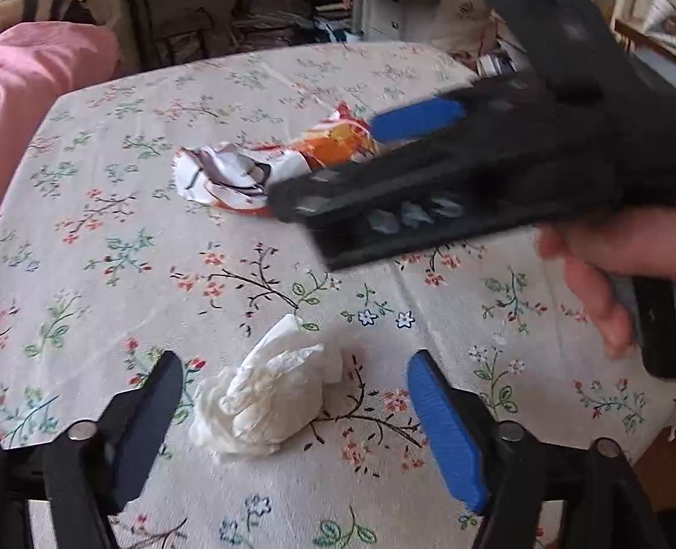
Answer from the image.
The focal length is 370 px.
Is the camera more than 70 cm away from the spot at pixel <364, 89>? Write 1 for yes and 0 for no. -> 0
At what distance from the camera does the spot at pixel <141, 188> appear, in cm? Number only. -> 21.8
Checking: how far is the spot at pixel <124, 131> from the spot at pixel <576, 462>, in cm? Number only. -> 34.9
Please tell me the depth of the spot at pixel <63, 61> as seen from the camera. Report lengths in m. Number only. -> 0.350
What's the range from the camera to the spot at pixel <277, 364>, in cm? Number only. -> 13.7
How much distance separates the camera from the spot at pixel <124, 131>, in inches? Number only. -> 10.3
